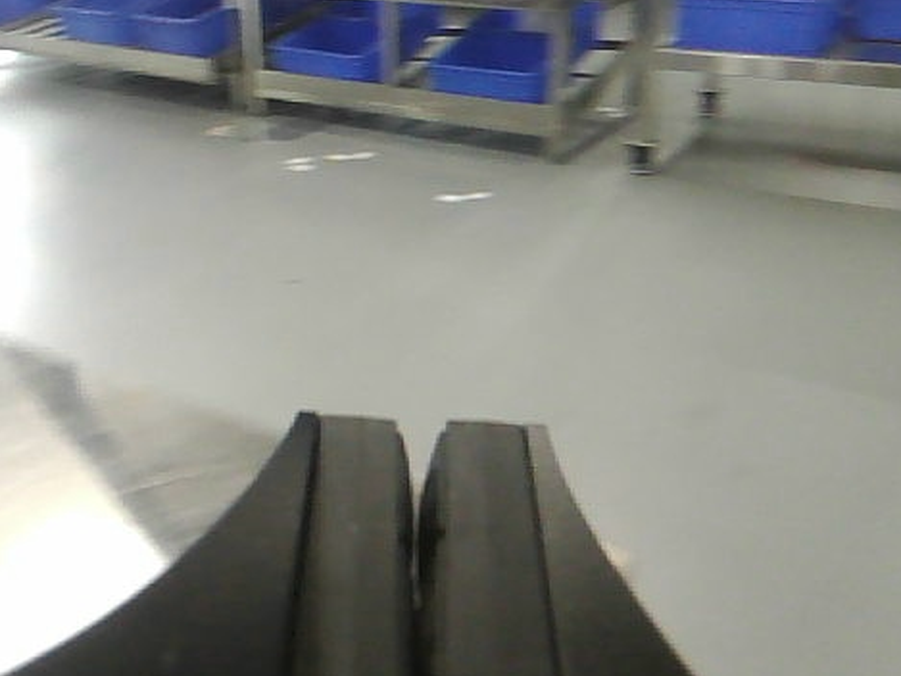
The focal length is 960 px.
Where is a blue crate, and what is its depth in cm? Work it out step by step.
Pixel: (784, 12)
Edge pixels: (679, 12), (842, 12)
Size in the image = 842 - 679 = 163 px
Real size ≈ 42.7 cm
Depth = focal length · real size / size in the image = 960 · 42.7 / 163 = 251.5 cm
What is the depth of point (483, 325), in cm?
204.1
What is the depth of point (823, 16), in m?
2.52
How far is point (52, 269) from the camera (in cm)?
240.9
